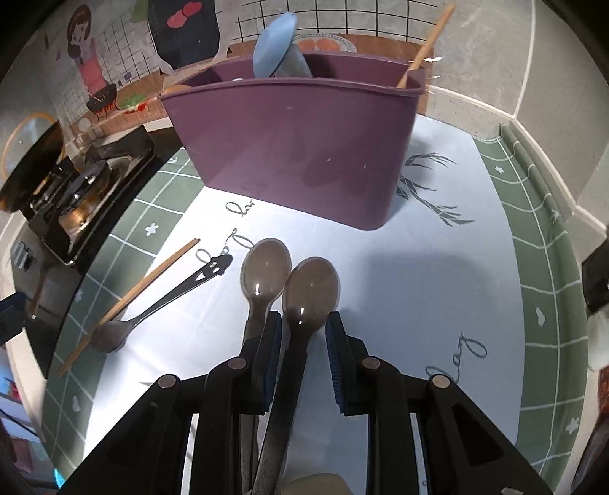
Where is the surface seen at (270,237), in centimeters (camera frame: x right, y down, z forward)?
(-2.4, -1.5, 17.0)

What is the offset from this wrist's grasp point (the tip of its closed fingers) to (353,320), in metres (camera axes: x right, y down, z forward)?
(0.028, 0.000, 0.002)

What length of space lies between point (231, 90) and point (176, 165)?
17.5cm

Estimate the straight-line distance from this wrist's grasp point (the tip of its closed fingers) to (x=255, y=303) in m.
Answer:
0.03

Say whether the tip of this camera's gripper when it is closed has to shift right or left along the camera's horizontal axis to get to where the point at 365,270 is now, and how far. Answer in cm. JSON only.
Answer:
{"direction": "right", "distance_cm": 3.9}

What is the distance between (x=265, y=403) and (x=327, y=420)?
0.195 feet

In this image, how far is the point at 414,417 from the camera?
0.10 m

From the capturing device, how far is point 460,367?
4.19 inches

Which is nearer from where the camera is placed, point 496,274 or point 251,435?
point 251,435

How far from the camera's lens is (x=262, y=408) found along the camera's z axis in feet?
0.20

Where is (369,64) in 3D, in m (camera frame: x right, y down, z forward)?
(0.046, -0.137, 0.118)

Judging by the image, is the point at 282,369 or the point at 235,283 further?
the point at 235,283

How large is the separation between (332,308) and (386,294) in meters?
0.04

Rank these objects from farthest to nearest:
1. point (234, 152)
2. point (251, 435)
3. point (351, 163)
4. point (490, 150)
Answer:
point (490, 150)
point (234, 152)
point (351, 163)
point (251, 435)

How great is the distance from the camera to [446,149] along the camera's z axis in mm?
221

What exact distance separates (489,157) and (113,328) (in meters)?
0.45

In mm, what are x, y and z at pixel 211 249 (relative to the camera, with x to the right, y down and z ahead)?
(-70, -7, 169)

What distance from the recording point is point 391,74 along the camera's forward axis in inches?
4.57

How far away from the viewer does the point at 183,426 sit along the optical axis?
0.05 metres

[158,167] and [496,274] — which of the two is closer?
[496,274]

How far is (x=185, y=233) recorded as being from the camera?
0.18m

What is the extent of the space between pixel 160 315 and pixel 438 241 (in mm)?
210

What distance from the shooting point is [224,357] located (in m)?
0.12

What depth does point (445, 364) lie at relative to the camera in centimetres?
10.9

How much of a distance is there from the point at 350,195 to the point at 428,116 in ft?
0.83

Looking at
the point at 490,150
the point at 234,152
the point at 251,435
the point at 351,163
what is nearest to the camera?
the point at 251,435

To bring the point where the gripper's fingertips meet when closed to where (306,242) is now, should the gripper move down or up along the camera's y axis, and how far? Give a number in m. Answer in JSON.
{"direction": "up", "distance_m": 0.048}
